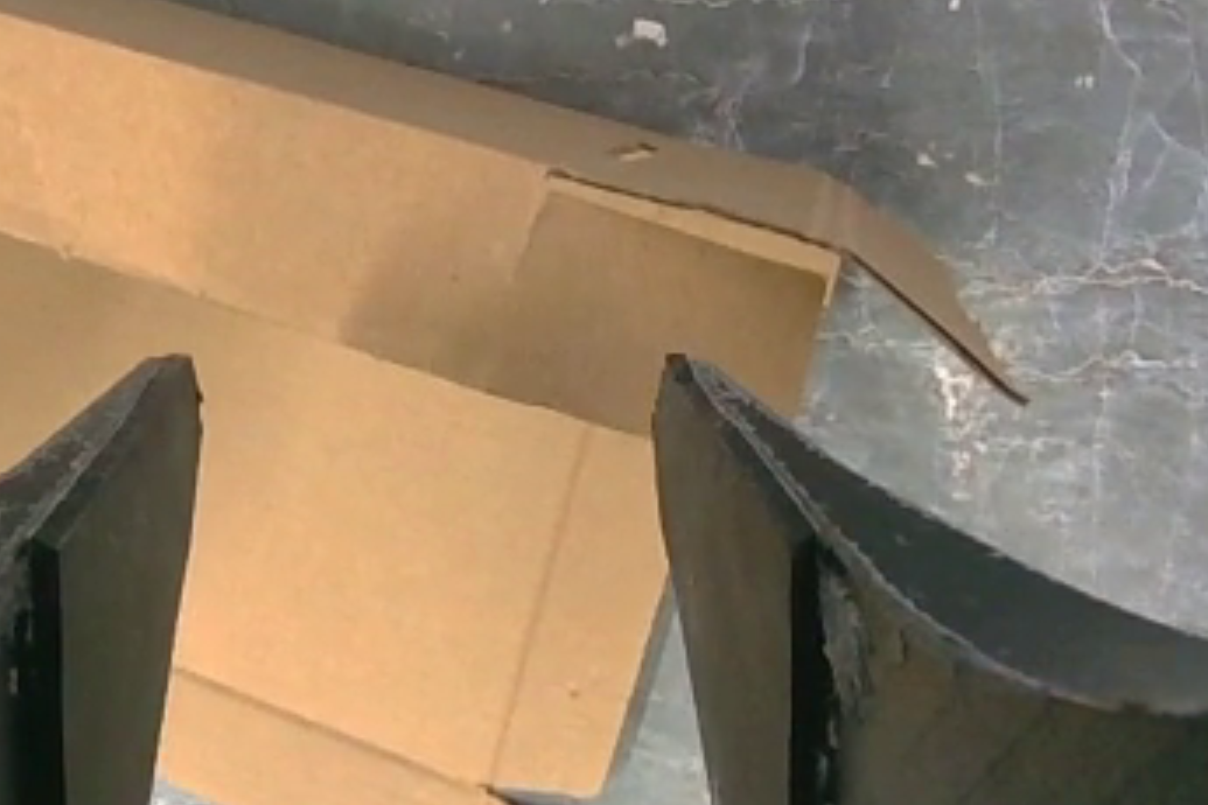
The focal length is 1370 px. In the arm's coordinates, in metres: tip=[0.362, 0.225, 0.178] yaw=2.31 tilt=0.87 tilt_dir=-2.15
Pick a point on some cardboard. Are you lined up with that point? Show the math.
Cardboard: pixel (428, 281)
Going straight down, the gripper lands at: (483, 354)
Offset right in the image ≈ -0.007 m
Offset up in the image ≈ 0.009 m
Image right, in the arm's axes = (cos(yaw), sin(yaw)) = (cos(2.31), sin(2.31)) = (-0.674, 0.739)
Image up, in the arm's axes = (-sin(yaw), cos(yaw)) = (-0.739, -0.674)
Move = offset right × image right + offset up × image up = -0.007 × (-0.674, 0.739) + 0.009 × (-0.739, -0.674) = (-0.002, -0.011) m
Goal = tip + move = (0.362, 0.225) + (-0.002, -0.011) = (0.360, 0.214) m
Length of the move = √((-0.002)² + (-0.011)²) = 0.011 m
Lined up (within 0.02 m)? 0.011 < 0.02, so yes
